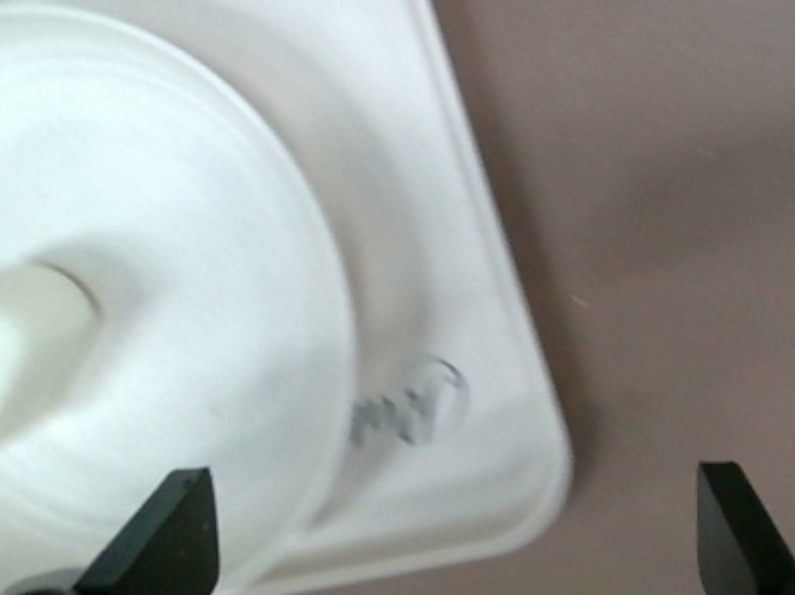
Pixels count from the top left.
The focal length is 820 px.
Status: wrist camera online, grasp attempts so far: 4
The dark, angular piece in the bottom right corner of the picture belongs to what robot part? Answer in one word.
Gripper

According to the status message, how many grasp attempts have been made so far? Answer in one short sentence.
There have been 4 grasp attempts so far.

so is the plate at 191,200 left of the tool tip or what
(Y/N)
Y.

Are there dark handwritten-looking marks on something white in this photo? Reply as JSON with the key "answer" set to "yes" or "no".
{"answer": "yes"}

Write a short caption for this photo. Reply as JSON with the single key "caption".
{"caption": "A white disc with a raised knob above a white, round-cornered base on a brown surface"}

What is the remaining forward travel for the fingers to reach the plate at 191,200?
103 millimeters.

